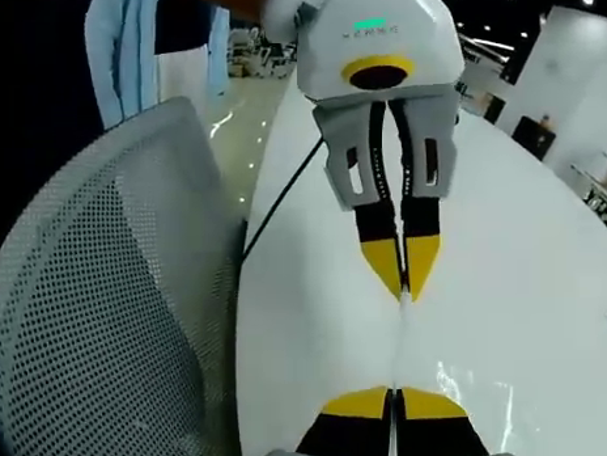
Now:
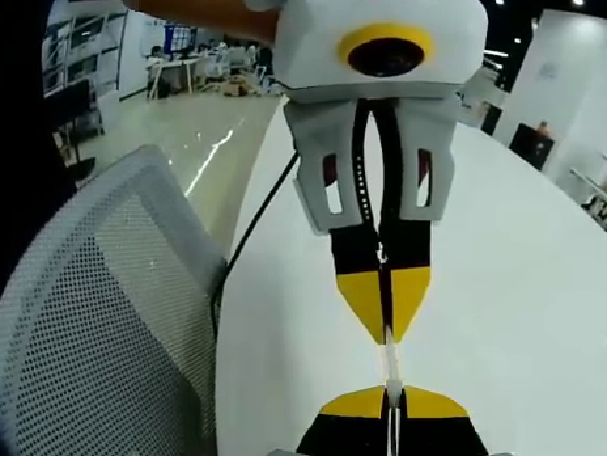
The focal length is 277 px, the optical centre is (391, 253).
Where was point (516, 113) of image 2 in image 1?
[519, 105]
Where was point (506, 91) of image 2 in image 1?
[511, 83]
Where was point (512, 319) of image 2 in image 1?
[519, 293]
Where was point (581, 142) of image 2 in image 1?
[582, 138]
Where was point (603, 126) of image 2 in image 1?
[605, 124]
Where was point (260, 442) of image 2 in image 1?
[285, 401]
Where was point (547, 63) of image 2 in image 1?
[552, 59]
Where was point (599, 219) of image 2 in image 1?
[597, 214]
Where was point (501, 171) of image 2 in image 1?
[504, 159]
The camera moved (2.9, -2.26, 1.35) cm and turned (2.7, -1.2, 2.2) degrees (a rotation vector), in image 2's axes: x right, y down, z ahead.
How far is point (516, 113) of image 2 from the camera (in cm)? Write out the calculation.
Match in image 1: (519, 105)
Lens distortion: too large to triangulate
Estimated depth ~ 255.1 cm
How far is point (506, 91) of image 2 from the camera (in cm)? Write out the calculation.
Match in image 1: (511, 83)
Lens distortion: too large to triangulate
Estimated depth ~ 281.2 cm
